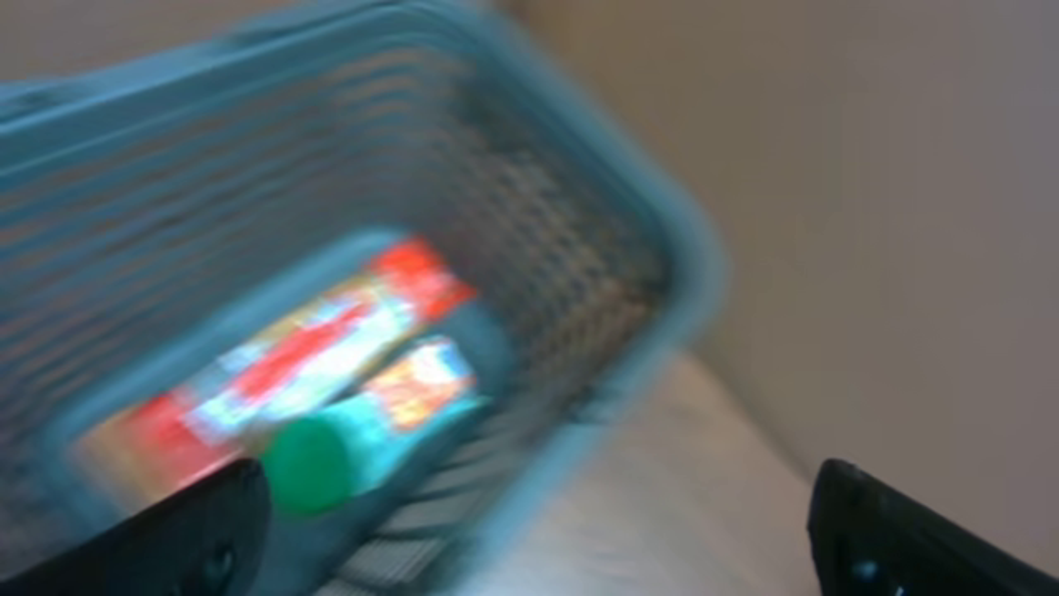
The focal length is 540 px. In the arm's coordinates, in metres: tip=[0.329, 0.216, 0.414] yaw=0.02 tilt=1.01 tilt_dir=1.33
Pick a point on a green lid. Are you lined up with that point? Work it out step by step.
Green lid: at (310, 461)
Where the gripper would land if lowered straight down: (334, 569)
Error right in the picture ≈ -0.034 m
Error up in the picture ≈ 0.069 m
Picture right, in the arm's axes = (cos(yaw), sin(yaw)) = (cos(0.02), sin(0.02)) = (1.000, 0.020)
Picture up, in the arm's axes = (-sin(yaw), cos(yaw)) = (-0.020, 1.000)
Move = error right · picture right + error up · picture up = -0.034 · (1.000, 0.020) + 0.069 · (-0.020, 1.000) = (-0.035, 0.068) m
Goal = tip + move = (0.329, 0.216) + (-0.035, 0.068) = (0.294, 0.284) m
Length of the move = √((-0.035)² + 0.068²) = 0.076 m
Lined up (within 0.02 m)? 0.076 ≥ 0.02, so no
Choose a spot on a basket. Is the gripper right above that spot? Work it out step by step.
Basket: at (222, 166)
Where the gripper would land if lowered straight down: (334, 569)
Error right in the picture ≈ -0.128 m
Error up in the picture ≈ 0.238 m
Picture right, in the arm's axes = (cos(yaw), sin(yaw)) = (cos(0.02), sin(0.02)) = (1.000, 0.020)
Picture up, in the arm's axes = (-sin(yaw), cos(yaw)) = (-0.020, 1.000)
Move = error right · picture right + error up · picture up = -0.128 · (1.000, 0.020) + 0.238 · (-0.020, 1.000) = (-0.133, 0.235) m
Goal = tip + move = (0.329, 0.216) + (-0.133, 0.235) = (0.196, 0.451) m
Length of the move = √((-0.133)² + 0.235²) = 0.270 m
Lined up (within 0.02 m)? 0.270 ≥ 0.02, so no
